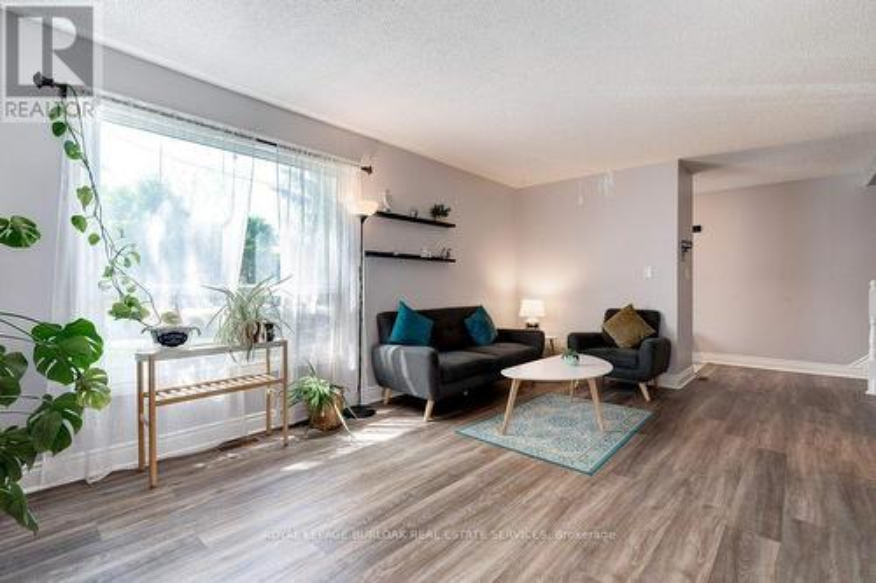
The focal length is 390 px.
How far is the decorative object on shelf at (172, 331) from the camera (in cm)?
236.5
